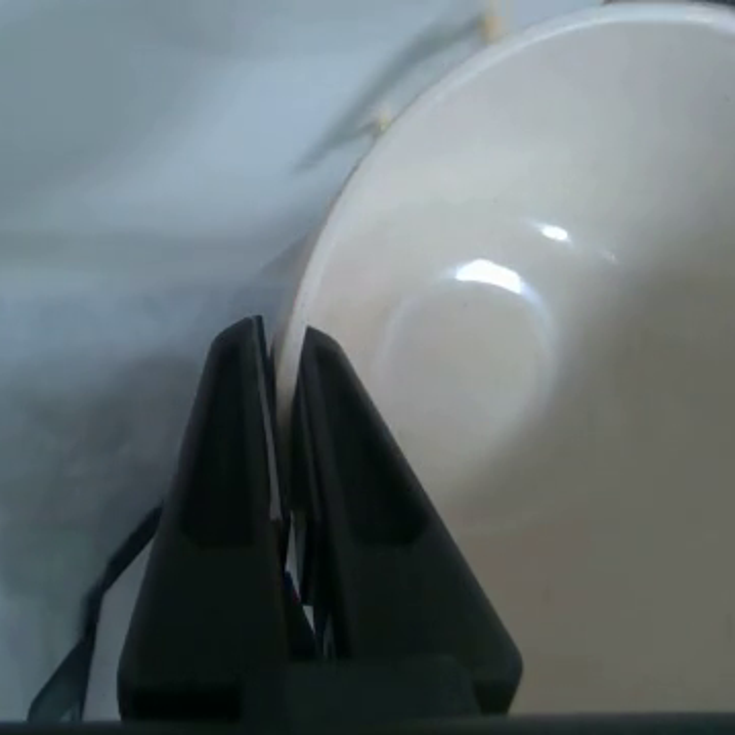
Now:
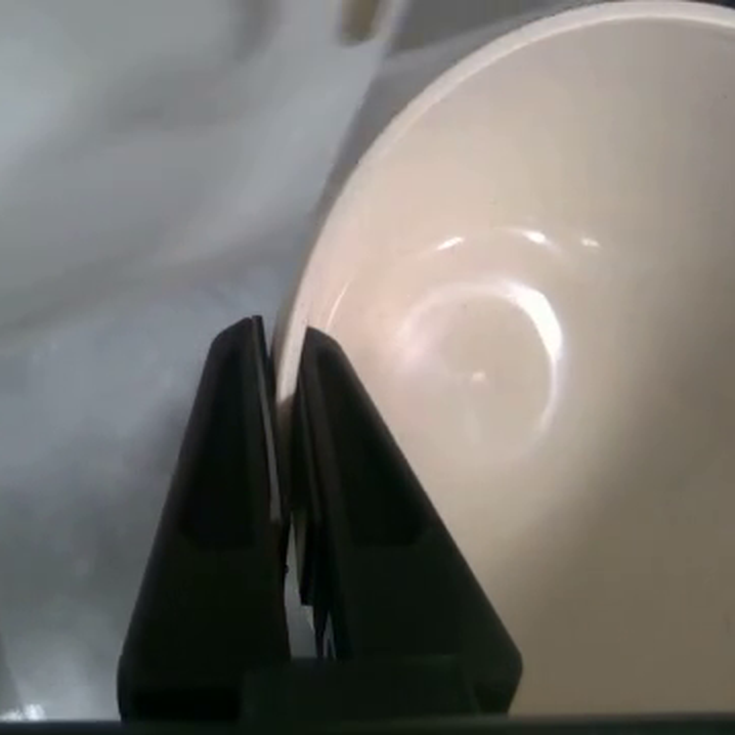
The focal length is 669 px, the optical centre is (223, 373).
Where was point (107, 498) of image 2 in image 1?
[18, 438]
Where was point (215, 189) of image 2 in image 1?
[247, 222]
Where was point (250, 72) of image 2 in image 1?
[328, 169]
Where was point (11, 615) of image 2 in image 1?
out of view
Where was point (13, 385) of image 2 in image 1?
out of view
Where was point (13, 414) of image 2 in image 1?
out of view
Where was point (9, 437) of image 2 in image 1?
out of view
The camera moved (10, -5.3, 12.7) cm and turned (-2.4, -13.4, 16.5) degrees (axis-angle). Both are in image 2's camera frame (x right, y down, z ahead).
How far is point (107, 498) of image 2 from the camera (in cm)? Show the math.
In image 1: (18, 438)
Lens distortion: small
Corrected for the turn = (18, 438) rotated by (2.4, 13.4, -16.5) degrees = (200, 439)
Disparity in x = 200 − 107 = 93 px
Pixels from centre = 200 − 223 = -23 px
Depth = (focal length × move right − pixels from centre × move ahead) ÷ disparity = (669 × 10 − (-23) × 12.7) ÷ 93 = (6690 − (-292.1)) ÷ 93 = 6982.1 ÷ 93 = 75.1 cm
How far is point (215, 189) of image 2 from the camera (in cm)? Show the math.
In image 1: (247, 222)
Lens distortion: small
Corrected for the turn = (247, 222) rotated by (2.4, 13.4, -16.5) degrees = (356, 164)
Disparity in x = 356 − 215 = 141 px
Pixels from centre = 356 − 223 = 133 px
Depth = (focal length × move right − pixels from centre × move ahead) ÷ disparity = (669 × 10 − 133 × 12.7) ÷ 141 = (6690 − 1689.1) ÷ 141 = 5000.9 ÷ 141 = 35.5 cm
